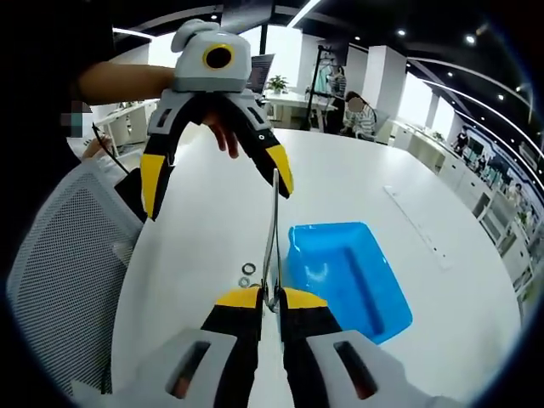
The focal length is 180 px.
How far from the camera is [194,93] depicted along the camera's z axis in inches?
5.51

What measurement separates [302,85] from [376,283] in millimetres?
4351

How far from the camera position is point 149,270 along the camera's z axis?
0.664 feet

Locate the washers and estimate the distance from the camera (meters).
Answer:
(247,270), 0.230 meters

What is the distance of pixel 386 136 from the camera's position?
3106 mm

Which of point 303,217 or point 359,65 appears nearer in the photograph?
point 303,217

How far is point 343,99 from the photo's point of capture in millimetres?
1688

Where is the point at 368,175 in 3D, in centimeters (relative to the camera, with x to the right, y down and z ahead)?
(29.3, -10.0, 49.3)

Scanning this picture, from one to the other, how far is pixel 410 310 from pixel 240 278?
0.718 ft

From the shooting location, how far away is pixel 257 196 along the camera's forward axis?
35.6 cm

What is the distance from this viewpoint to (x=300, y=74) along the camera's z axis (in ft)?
10.609

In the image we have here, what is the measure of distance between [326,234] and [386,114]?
7.666 feet

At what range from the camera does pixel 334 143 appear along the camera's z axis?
68.7 cm

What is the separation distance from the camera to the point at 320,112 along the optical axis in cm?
207.4

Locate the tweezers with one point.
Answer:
[272,230]

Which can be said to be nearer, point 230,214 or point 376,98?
point 230,214

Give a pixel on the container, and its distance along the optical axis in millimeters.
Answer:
[348,272], 237 millimeters

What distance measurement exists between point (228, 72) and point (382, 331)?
0.343m

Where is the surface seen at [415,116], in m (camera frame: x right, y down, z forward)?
(3.851, -2.495, 3.252)
